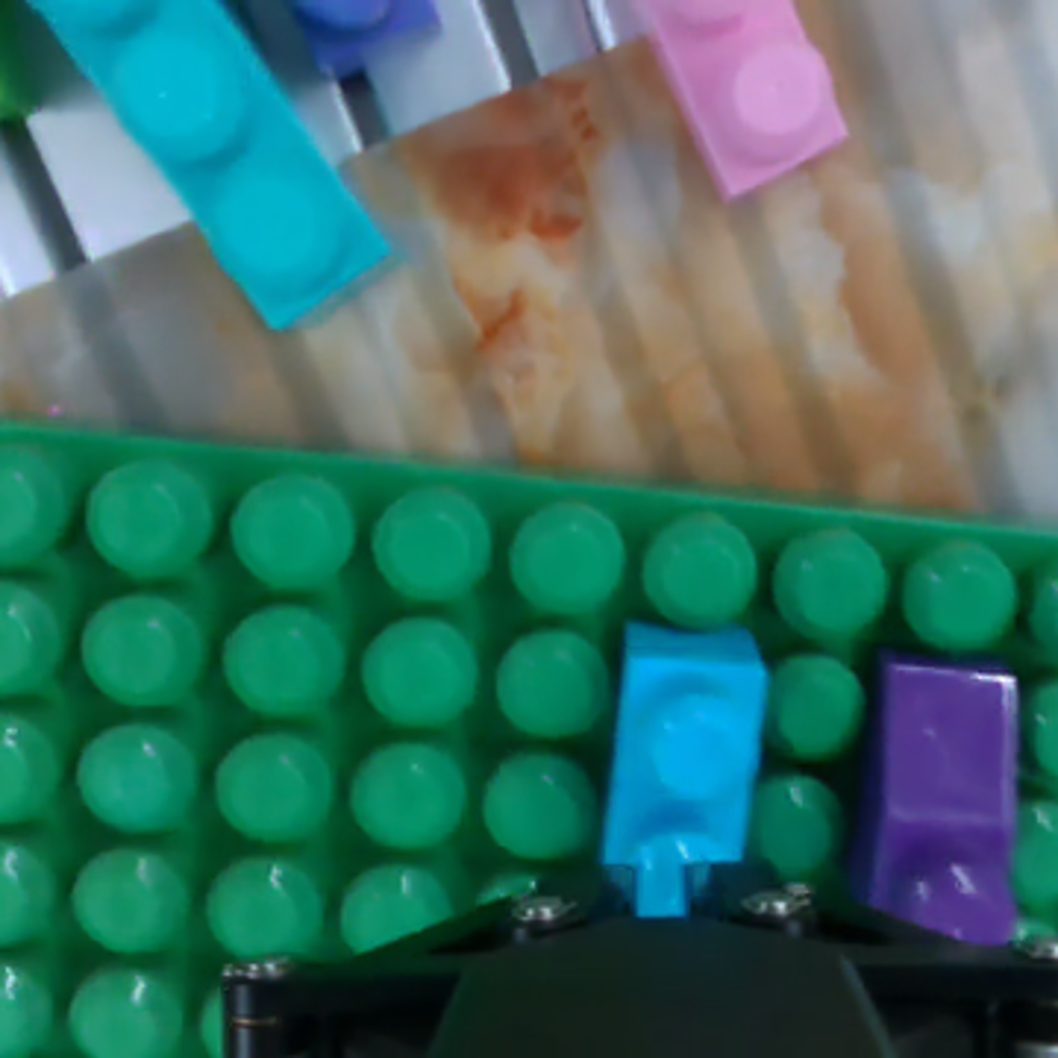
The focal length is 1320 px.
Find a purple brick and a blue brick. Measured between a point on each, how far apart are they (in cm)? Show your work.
Purple brick: pixel (936, 821), depth ≈ 31.0 cm
Blue brick: pixel (689, 745), depth ≈ 29.2 cm
Offset in the image plane ≈ 6.1 cm
Depth offset = 31.0 - 29.2 = 1.8 cm
Straight-line distance = √(offset in the image plane² + depth offset²) = √(6.1² + 1.8²) = 6.4 cm
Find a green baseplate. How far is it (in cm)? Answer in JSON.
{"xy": [166, 692], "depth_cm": 31.3}
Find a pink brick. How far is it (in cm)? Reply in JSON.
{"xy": [747, 72], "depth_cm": 29.5}
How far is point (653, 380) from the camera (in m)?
0.346
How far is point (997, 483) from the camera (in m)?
0.358
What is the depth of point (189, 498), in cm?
30.3
